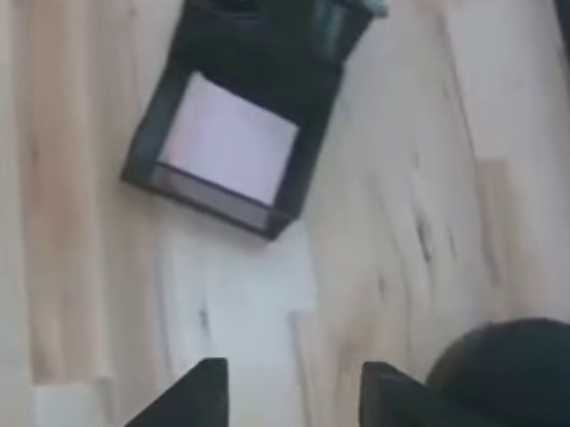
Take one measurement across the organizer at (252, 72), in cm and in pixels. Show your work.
Physical size ~ 11.2 cm
Edges: (184, 6), (344, 72)
Apparent size = sqrt((344 - 184)**2 + (72 - 6)**2) = 173 px
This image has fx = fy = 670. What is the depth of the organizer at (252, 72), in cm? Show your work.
Distance = focal length * physical size / apparent size = 670 * 11.2 / 173 = 43.4 cm
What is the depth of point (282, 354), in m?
0.407
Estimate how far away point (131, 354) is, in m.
0.390
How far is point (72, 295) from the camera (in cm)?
39.0
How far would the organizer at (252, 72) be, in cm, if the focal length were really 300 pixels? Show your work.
Distance = focal length * physical size / apparent size = 300 * 11.2 / 173 = 19.4 cm
